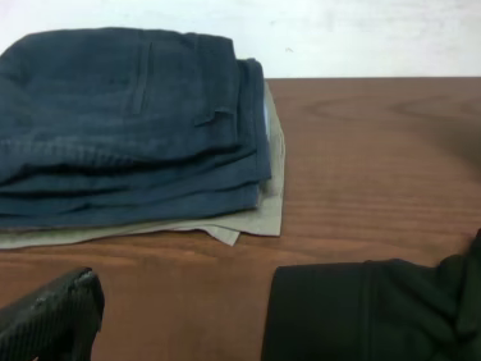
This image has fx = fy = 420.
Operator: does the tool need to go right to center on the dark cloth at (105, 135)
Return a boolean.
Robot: False
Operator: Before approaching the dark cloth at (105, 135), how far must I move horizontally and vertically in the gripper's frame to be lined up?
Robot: You'd move 15.3 cm left and 6.8 cm down.
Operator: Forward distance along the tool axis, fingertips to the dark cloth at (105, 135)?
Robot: 22.4 cm in the pointing direction.
